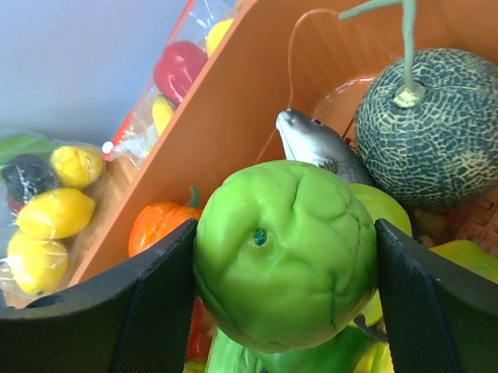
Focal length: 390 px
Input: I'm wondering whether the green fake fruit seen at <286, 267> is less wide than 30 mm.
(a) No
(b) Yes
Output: a
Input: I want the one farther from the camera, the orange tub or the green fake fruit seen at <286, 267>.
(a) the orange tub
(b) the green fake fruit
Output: a
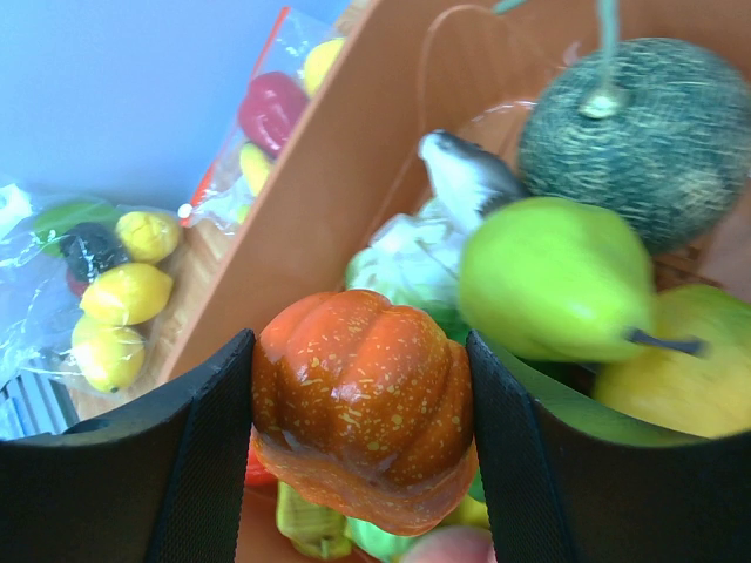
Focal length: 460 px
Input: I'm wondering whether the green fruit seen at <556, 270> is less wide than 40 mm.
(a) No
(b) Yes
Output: a
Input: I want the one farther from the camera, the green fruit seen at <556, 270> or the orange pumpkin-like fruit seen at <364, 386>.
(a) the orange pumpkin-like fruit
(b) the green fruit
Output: b
